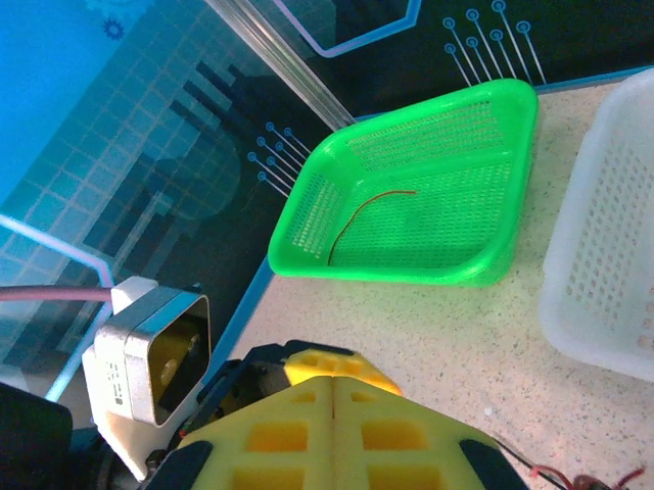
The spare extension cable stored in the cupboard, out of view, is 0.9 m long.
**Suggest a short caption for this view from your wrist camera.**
Robot gripper facing plastic baskets

**i need the depth for pixel (613, 412)**
Maybe 12.8 inches.

**What depth would a depth sensor at the camera report for the green basket at (307, 235)?**
The depth is 26.0 inches.

**i need the depth for pixel (235, 256)**
I'd say 31.0 inches.

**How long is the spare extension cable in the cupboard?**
0.9 m

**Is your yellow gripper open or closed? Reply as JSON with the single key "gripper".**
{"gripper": "closed"}

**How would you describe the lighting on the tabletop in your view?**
The speckled tabletop is brightly and fairly evenly lit.

**If you measured straight from pixel (215, 415) to the green basket at (307, 235) with a ruler, what would you get?**
Roughly 19.0 inches.

